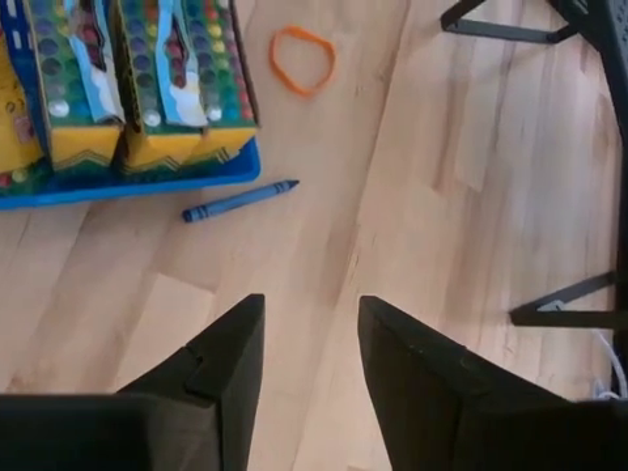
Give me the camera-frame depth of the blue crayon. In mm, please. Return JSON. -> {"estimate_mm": 298}
